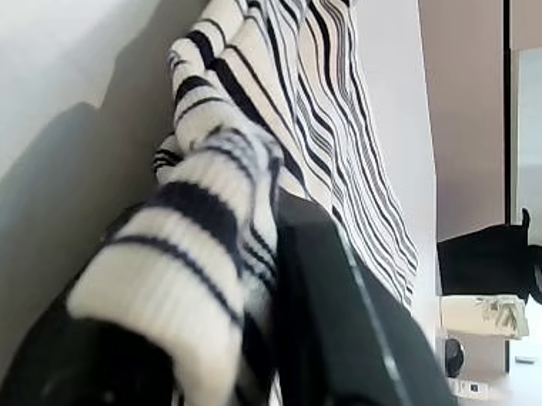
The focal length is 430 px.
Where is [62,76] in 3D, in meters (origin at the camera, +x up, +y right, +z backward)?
(0.026, -0.044, -0.085)

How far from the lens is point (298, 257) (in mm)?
65

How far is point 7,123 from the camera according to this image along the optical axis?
0.246ft

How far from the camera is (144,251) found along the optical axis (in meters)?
0.058

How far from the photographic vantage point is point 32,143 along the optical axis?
0.079 meters

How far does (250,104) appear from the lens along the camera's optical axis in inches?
4.93

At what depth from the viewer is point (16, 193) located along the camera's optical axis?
0.251 feet

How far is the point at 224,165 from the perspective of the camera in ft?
0.207

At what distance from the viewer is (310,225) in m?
0.070

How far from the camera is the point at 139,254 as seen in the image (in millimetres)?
58

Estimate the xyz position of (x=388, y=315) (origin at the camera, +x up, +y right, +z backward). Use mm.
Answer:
(-15, 16, -62)

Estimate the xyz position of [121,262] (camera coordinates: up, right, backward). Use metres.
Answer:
(-0.008, -0.020, -0.057)
